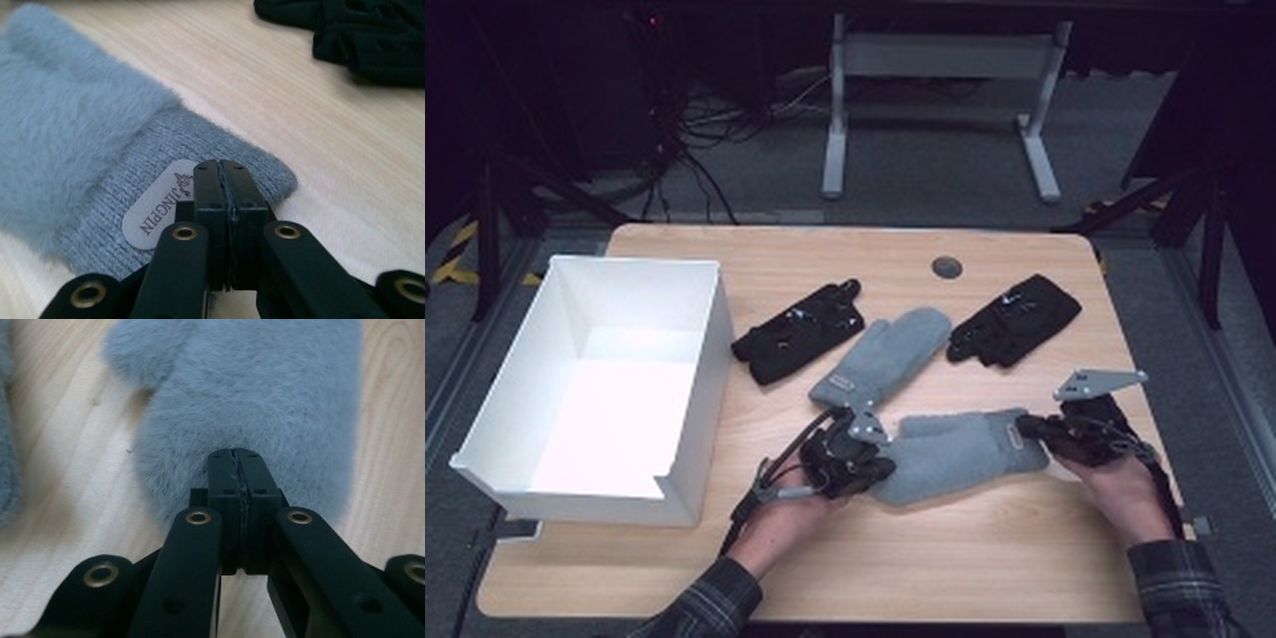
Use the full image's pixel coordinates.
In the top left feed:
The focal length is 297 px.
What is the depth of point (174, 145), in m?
0.127
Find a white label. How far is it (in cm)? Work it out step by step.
Position in the image: (157, 205)
Opposite edges: (130, 243), (192, 161)
Span in pixels = √((192 - 130)² + (243 - 161)²) = 103 px
Real span ≈ 4.0 cm
Depth = focal length · real span / span in pixels = 297 · 4.0 / 103 = 11.5 cm
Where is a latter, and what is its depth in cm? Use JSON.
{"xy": [408, 41], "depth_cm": 15.5}
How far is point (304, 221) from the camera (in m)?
0.130
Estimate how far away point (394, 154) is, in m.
0.143
